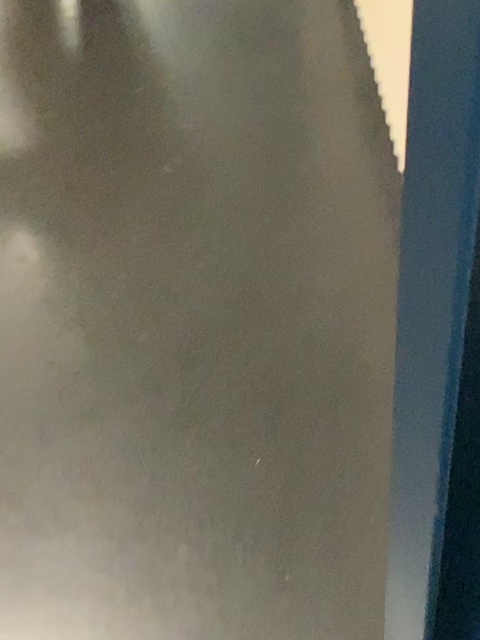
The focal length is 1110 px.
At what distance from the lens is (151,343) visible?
71.1 inches

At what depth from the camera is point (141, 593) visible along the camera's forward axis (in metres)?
1.48

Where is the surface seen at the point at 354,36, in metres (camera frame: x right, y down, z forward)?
(0.25, -0.62, 2.42)

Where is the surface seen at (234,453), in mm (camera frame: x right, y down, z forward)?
(-8, 198, 1638)

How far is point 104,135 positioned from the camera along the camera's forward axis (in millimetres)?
2234

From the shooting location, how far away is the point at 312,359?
1.76m

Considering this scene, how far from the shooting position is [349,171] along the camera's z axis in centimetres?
210

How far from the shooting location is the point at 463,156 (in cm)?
60

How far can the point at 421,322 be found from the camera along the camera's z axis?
694 millimetres

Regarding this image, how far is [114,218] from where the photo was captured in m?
2.04

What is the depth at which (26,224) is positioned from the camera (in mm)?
2047

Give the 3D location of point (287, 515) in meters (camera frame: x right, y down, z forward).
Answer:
(0.07, 0.28, 1.56)
